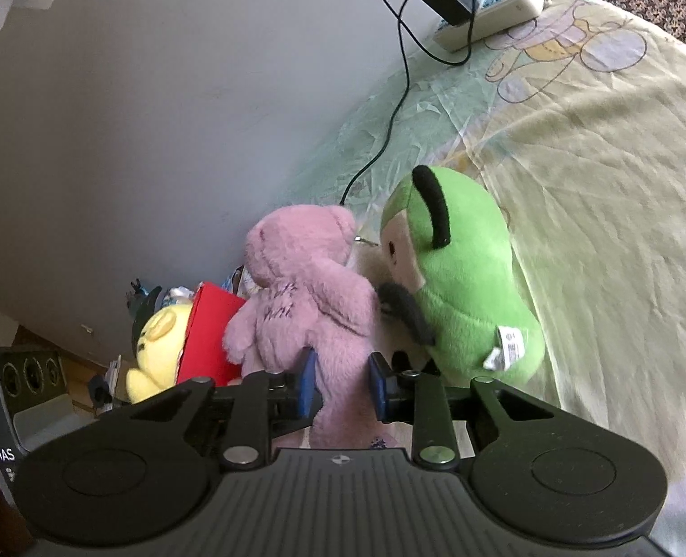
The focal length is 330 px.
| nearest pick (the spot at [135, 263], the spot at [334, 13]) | The spot at [334, 13] |
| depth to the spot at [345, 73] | 50 cm |
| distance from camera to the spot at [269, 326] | 15 cm |
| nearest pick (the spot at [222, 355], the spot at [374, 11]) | The spot at [222, 355] |
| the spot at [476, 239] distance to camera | 15 cm |
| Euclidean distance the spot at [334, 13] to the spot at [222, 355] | 51 cm |
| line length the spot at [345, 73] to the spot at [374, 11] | 13 cm |
